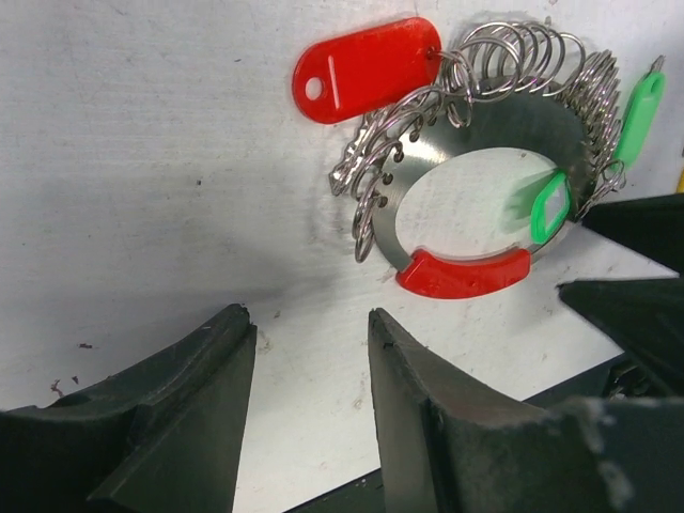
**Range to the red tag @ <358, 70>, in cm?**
12.8 centimeters

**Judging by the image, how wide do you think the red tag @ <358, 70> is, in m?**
0.022 meters

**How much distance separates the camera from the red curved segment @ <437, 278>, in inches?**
7.5 inches

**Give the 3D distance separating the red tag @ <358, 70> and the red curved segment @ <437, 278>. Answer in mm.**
94 millimeters

